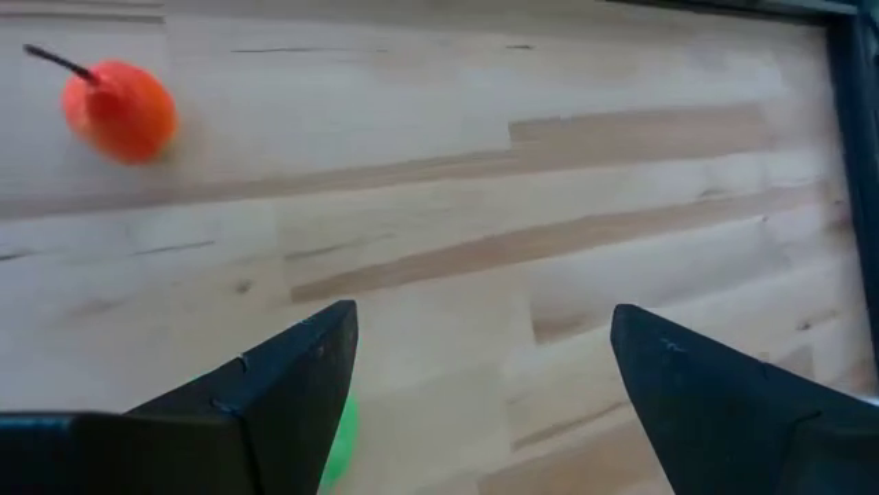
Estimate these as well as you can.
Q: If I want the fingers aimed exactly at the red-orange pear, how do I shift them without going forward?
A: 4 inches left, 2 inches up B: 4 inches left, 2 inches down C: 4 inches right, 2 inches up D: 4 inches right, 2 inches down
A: A
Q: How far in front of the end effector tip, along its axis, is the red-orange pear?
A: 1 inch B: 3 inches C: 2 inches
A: C
